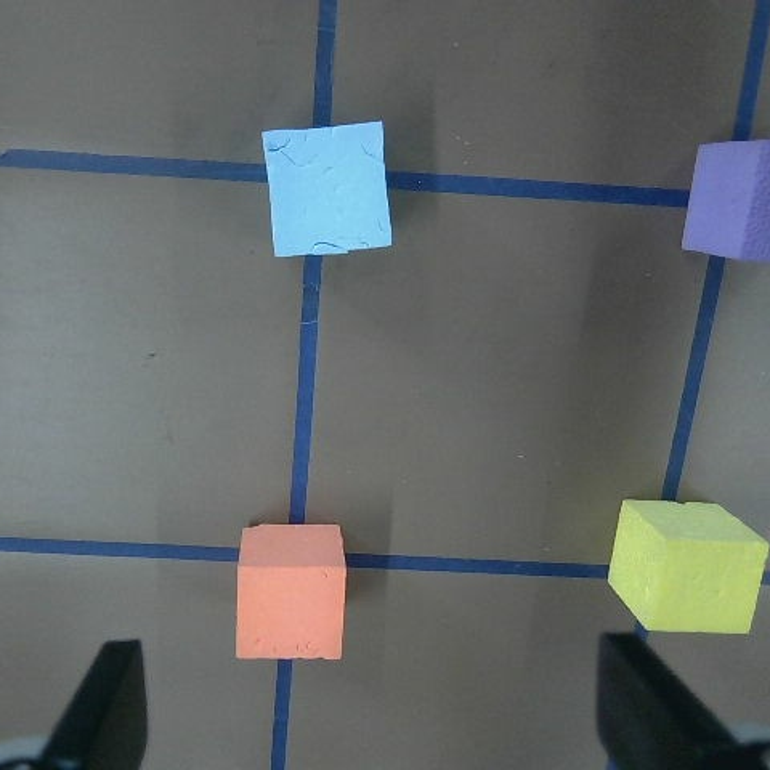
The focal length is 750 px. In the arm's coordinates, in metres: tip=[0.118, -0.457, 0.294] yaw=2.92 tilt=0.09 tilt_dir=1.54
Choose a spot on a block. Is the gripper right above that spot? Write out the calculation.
Block: at (328, 172)
Spot straight below the gripper: (323, 386)
Error right in the image: about 0.003 m
Error up in the image: about 0.119 m
Image right, in the arm's axes = (cos(yaw), sin(yaw)) = (cos(2.92), sin(2.92)) = (-0.976, 0.220)
Image up, in the arm's axes = (-sin(yaw), cos(yaw)) = (-0.220, -0.976)
Move = error right * image right + error up * image up = 0.003 * (-0.976, 0.220) + 0.119 * (-0.220, -0.976) = (-0.029, -0.115) m
Target = tip + move = (0.118, -0.457) + (-0.029, -0.115) = (0.089, -0.572) m
Length of the move = sqrt((-0.029)^2 + (-0.115)^2) = 0.119 m
Lined up (within 0.02 m)? 0.119 >= 0.02, so no
